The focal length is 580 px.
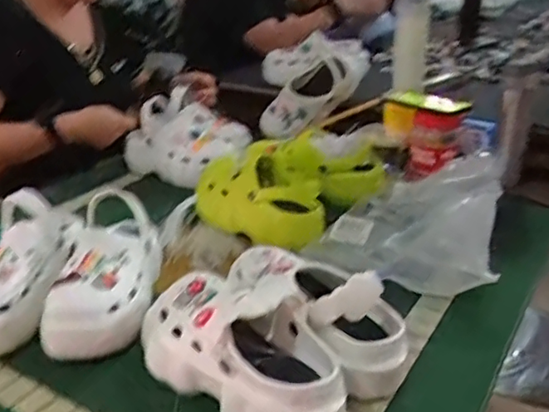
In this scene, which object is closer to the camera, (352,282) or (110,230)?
(352,282)

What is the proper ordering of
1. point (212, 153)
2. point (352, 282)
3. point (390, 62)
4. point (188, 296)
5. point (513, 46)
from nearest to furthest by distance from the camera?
point (352, 282), point (188, 296), point (212, 153), point (390, 62), point (513, 46)

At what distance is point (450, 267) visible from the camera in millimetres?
784

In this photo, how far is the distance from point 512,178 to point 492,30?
5.702 feet

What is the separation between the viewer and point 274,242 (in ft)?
3.067

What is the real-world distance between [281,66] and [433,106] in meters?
0.442

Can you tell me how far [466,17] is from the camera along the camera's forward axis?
8.577ft

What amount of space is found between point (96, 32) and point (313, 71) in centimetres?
51.1

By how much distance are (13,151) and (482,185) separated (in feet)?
2.783

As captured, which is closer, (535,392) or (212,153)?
(535,392)

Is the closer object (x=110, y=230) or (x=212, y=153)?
(x=110, y=230)

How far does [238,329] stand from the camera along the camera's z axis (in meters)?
0.560

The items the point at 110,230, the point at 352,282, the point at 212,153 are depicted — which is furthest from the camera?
the point at 212,153

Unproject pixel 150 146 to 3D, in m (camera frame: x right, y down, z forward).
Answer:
(-0.252, -0.121, 1.183)

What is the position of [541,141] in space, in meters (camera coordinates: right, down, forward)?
(0.545, -0.131, 1.185)

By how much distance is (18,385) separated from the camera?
630 mm

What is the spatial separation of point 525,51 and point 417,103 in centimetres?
138.1

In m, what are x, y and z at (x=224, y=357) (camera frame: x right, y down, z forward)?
(-0.047, 0.144, 0.550)

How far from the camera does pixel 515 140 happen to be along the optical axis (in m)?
1.178

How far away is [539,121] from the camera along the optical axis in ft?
3.762

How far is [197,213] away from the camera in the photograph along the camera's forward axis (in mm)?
1028

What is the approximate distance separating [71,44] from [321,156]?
2.086ft

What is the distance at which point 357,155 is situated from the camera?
1.094m
